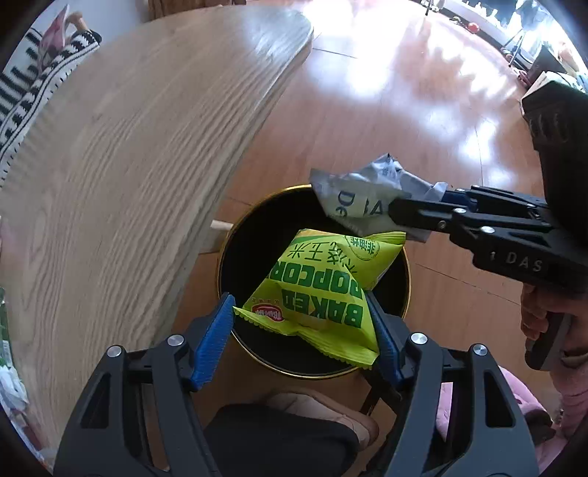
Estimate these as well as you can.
From where the picture was taken, point (x=192, y=360) is about 6.4 centimeters away.
Seen from the camera, point (x=104, y=265) lies at a depth of 8.8 centimeters.
From the lens, point (x=205, y=308) is about 52.7 centimeters away.
Relative to the camera, point (x=141, y=235) sits at a depth of 9.2 centimeters.
Taking depth into account, point (x=141, y=235) and point (x=104, y=265) are 3.0 centimeters apart.
The estimated depth of point (x=460, y=263) from the camera is 58.2 centimeters.
